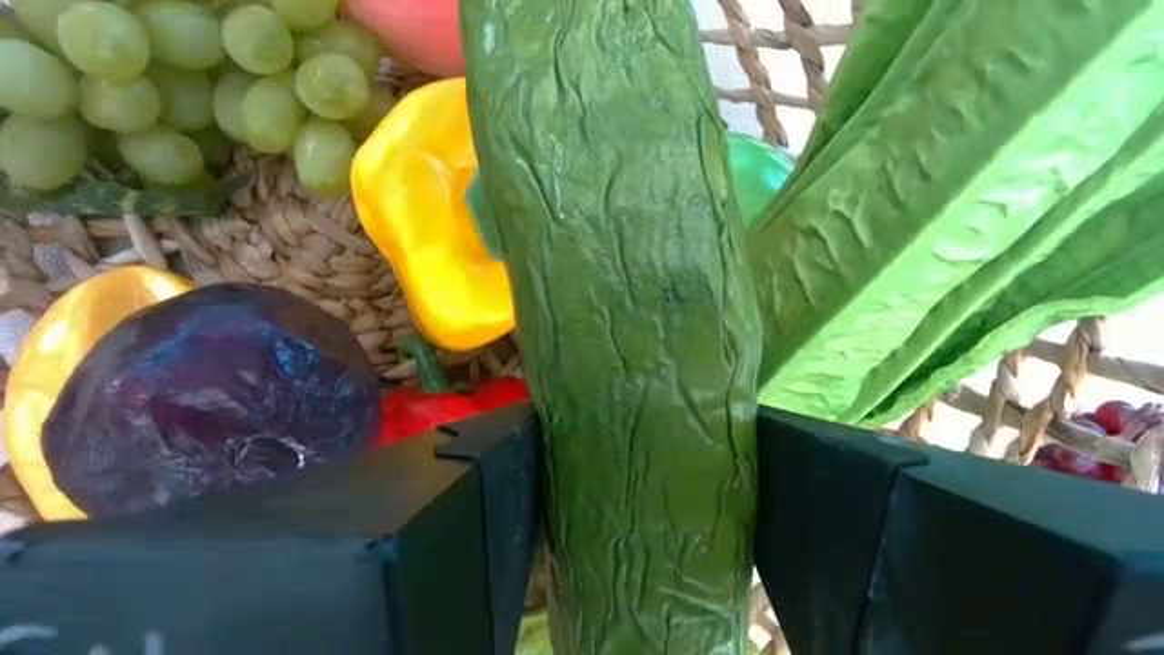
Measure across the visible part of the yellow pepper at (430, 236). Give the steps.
Physical size ≈ 7.1 cm
Opposite edges: (400, 102), (457, 352)
Size in the image = √((457 − 400)² + (352 − 102)²) = 256 px
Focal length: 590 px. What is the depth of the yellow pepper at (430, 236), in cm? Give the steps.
Depth = focal length × physical size / size in the image = 590 × 7.1 / 256 = 16.4 cm
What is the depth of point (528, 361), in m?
0.099
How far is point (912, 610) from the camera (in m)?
0.062
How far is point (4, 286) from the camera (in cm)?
19.2
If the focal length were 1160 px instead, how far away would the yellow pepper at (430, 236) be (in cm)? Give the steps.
Depth = focal length × physical size / size in the image = 1160 × 7.1 / 256 = 32.2 cm
